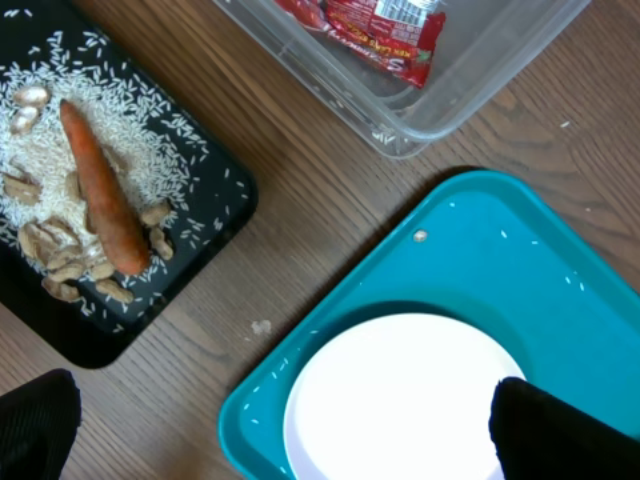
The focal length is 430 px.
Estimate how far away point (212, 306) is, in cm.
33.4
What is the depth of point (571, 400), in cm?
33.3
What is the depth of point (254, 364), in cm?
34.1
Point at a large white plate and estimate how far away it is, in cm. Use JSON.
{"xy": [390, 399], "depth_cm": 33.3}
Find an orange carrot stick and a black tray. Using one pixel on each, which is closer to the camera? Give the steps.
Orange carrot stick: at (123, 244), depth ≈ 30.0 cm
Black tray: at (91, 339), depth ≈ 33.1 cm
Depths: 30.0 < 33.1
Answer: orange carrot stick
